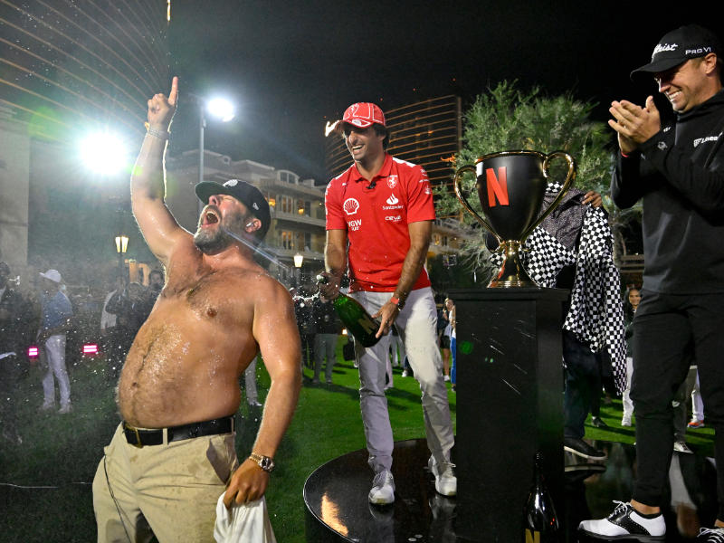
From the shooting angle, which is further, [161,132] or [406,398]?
[406,398]

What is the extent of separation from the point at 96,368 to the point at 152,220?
10455 millimetres

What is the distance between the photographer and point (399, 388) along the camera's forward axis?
9221mm

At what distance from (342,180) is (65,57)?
2053 cm

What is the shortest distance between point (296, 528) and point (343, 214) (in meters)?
2.13

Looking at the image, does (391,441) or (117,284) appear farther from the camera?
(117,284)

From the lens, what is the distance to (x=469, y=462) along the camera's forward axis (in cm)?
203

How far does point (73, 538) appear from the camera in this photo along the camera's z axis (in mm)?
2994

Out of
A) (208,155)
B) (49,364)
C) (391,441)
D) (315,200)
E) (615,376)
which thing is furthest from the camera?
(315,200)

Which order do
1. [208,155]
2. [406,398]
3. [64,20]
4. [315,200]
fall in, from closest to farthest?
[406,398] < [64,20] < [208,155] < [315,200]

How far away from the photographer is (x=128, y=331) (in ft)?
24.1

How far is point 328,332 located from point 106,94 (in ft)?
60.2

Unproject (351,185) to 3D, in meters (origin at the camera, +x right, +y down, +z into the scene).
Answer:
(-0.07, -0.56, 3.07)

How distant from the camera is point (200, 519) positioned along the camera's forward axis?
5.03 feet

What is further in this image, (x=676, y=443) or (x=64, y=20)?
(x=64, y=20)

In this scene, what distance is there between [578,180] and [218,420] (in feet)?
65.1

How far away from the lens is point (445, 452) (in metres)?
2.75

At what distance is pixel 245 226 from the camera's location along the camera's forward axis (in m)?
1.89

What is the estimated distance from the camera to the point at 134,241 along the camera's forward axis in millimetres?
19172

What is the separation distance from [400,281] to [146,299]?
6.15 metres

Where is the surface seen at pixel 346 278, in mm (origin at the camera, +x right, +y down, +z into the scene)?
(-103, 45, 3063)

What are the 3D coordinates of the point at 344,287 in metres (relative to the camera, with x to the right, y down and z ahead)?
(-0.11, 0.10, 3.06)

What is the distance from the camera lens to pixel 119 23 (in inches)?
943
